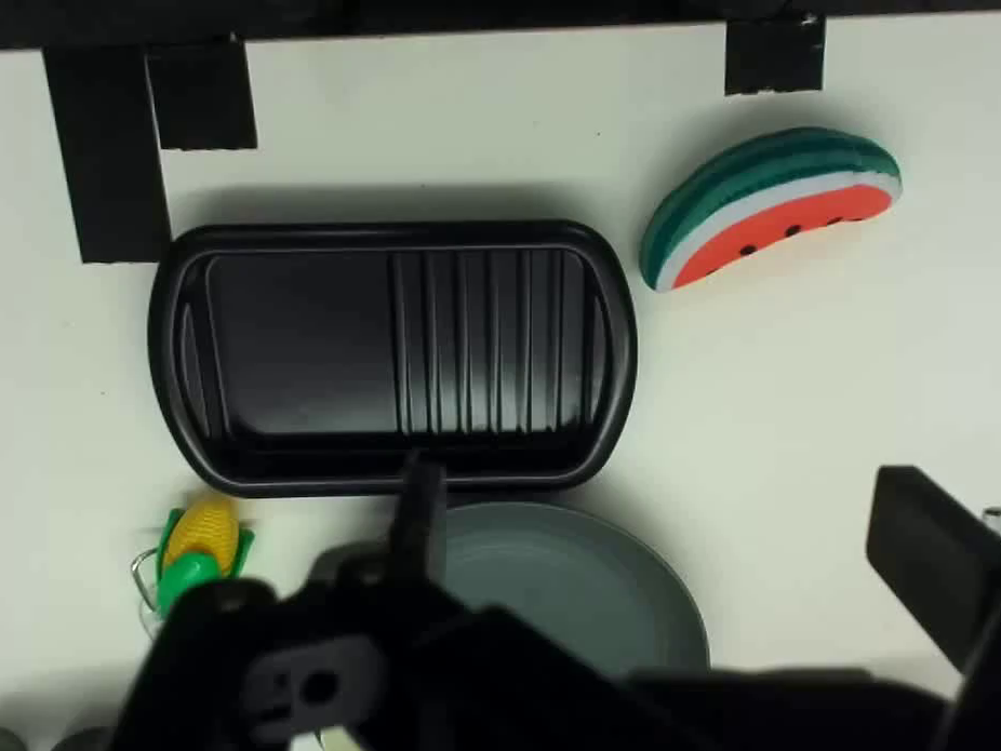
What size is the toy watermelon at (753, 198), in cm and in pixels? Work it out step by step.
Actual size: about 12.3 cm
Opposite edges: (643, 239), (885, 151)
Size in pixels = sqrt((885 - 643)^2 + (239 - 151)^2) = 258 px
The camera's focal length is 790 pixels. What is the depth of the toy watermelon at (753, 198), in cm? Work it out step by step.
Depth = focal length * actual size / size in pixels = 790 * 12.3 / 258 = 37.7 cm
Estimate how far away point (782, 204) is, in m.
0.38
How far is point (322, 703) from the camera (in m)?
0.12
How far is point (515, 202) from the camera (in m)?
0.42
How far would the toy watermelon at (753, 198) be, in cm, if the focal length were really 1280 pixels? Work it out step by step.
Depth = focal length * actual size / size in pixels = 1280 * 12.3 / 258 = 61.0 cm
